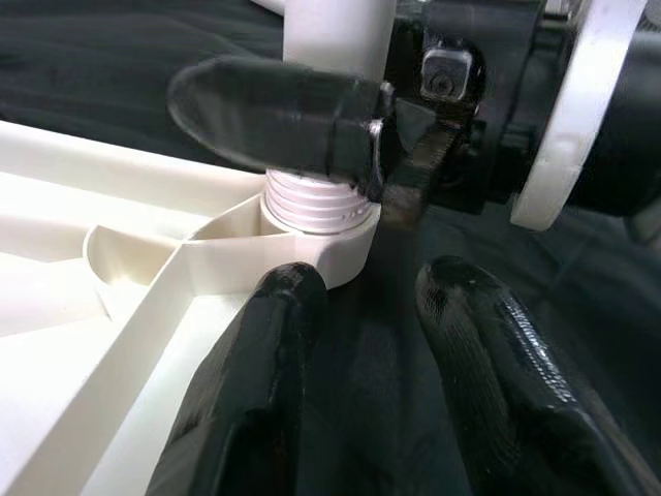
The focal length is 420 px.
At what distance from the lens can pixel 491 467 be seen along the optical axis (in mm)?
62

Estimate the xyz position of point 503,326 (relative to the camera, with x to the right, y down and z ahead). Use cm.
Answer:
(2.7, 1.3, 6.7)

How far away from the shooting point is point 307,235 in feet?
0.513

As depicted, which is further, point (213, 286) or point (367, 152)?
point (213, 286)

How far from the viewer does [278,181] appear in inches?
5.89

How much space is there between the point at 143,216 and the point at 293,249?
0.259 ft

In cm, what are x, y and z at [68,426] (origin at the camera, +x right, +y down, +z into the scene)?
(-6.6, 4.5, 10.5)

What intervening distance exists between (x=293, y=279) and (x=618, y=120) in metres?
0.075

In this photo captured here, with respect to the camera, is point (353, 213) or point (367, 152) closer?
point (367, 152)

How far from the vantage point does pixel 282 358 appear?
0.066 m

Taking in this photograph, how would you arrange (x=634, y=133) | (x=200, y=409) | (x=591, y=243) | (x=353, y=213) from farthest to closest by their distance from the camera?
(x=591, y=243) > (x=353, y=213) > (x=634, y=133) > (x=200, y=409)

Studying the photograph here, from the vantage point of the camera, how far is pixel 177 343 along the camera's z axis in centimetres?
15.1

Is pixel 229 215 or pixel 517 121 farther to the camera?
pixel 229 215

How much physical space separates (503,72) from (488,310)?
55mm

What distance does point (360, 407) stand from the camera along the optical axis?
0.482 feet

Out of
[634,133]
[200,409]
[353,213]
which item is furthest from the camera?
[353,213]

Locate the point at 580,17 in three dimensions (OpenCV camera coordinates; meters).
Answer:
(0.050, -0.046, 0.085)

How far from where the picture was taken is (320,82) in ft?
0.297

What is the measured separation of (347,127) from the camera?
0.090m

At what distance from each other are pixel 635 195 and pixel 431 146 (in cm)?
4.8

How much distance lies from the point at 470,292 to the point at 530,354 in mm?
16

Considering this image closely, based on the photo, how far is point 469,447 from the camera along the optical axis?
0.067 meters
